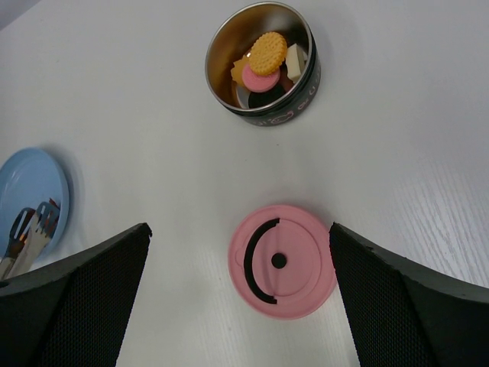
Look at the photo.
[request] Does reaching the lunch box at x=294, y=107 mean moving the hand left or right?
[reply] right
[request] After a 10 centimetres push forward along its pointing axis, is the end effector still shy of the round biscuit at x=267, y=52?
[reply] yes
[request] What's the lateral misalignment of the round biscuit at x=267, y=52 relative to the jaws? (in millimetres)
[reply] 30 millimetres right
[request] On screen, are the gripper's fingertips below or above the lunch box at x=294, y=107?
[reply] below
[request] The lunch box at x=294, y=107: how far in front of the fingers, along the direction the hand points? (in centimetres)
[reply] 18.8 centimetres
